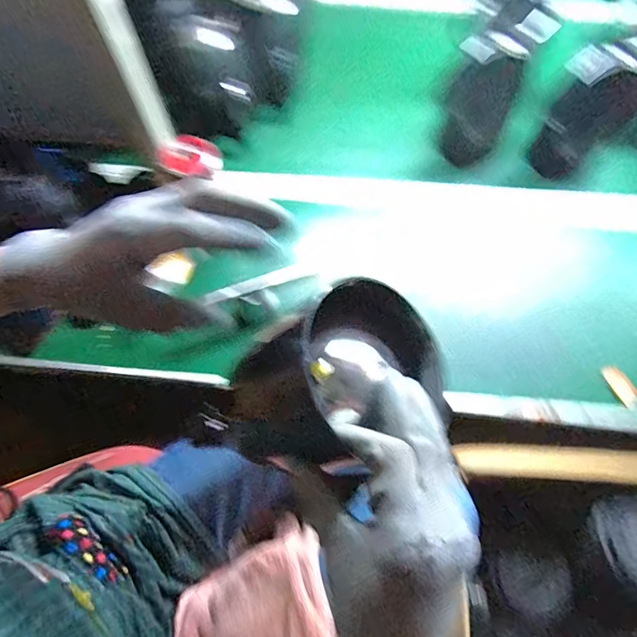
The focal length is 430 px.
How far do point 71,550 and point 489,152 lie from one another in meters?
0.842

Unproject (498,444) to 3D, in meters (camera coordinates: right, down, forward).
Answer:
(0.257, 0.180, 0.614)

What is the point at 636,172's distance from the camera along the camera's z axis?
33.08 inches

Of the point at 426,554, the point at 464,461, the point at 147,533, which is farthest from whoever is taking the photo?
the point at 464,461

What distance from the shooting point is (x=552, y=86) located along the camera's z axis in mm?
684

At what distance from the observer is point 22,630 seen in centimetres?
24.7

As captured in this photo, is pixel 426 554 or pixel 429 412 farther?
pixel 429 412

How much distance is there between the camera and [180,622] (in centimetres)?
45.7

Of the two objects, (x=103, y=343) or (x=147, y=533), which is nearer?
(x=147, y=533)

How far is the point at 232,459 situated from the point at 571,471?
0.469 m

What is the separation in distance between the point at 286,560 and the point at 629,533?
1.658 ft

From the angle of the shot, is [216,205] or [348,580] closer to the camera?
[348,580]

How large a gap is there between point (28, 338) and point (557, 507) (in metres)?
0.816

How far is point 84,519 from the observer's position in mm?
445

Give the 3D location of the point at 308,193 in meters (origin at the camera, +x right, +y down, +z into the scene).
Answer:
(-0.019, -0.224, 0.770)

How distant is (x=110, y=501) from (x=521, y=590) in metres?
0.594

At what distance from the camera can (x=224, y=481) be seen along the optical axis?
0.485m

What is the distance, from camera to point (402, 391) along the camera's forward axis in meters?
0.269

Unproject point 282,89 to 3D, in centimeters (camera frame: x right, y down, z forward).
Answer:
(-7.0, -44.6, 83.8)

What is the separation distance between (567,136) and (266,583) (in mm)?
847

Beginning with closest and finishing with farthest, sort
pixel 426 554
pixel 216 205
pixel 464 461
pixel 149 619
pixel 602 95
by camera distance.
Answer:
pixel 426 554 → pixel 216 205 → pixel 149 619 → pixel 464 461 → pixel 602 95

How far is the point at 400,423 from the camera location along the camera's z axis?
25.0 centimetres

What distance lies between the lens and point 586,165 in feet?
2.723
